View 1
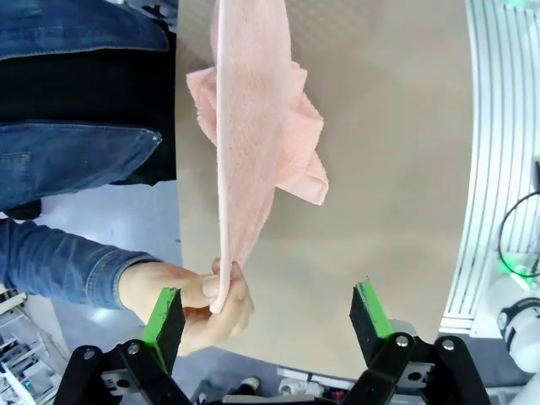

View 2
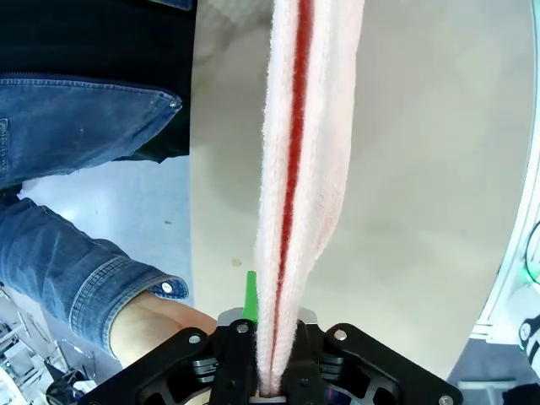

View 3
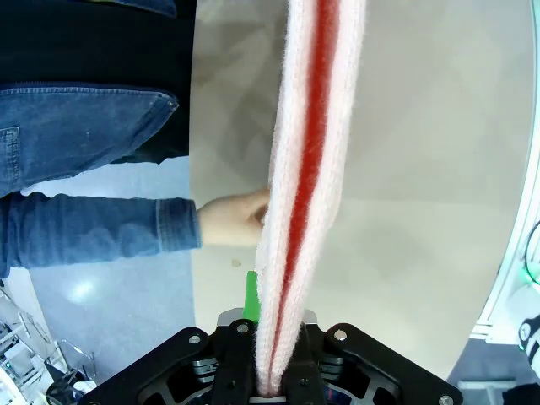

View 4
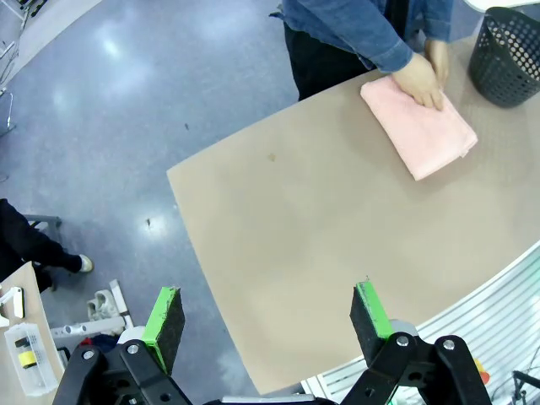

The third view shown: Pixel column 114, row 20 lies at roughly 0.32 m from the camera.
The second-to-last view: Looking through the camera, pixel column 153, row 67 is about 0.42 m away.
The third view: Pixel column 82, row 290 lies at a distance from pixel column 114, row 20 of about 2.52 m.
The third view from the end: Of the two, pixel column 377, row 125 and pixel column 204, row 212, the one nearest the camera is pixel column 377, row 125.
